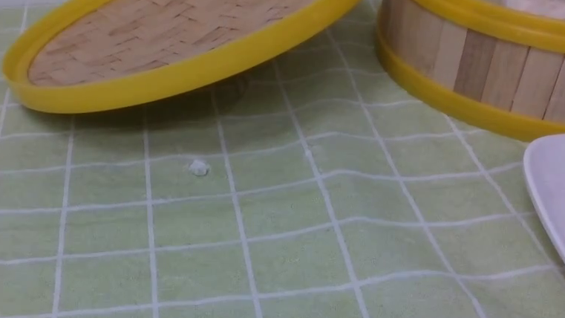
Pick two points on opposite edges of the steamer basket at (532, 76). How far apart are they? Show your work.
Real size ≈ 7.0 cm
Edge pixels: (496, 132), (530, 14)
Apparent size = √((530 - 496)² + (132 - 14)²) = 123 px
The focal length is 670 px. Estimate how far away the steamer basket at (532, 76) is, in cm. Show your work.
Distance = focal length × real size / apparent size = 670 × 7.0 / 123 = 38.1 cm
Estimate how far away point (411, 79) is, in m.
0.438
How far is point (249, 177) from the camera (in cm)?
38.5
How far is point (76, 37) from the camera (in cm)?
52.1
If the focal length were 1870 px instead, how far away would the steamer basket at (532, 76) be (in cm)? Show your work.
Distance = focal length × real size / apparent size = 1870 × 7.0 / 123 = 106.4 cm
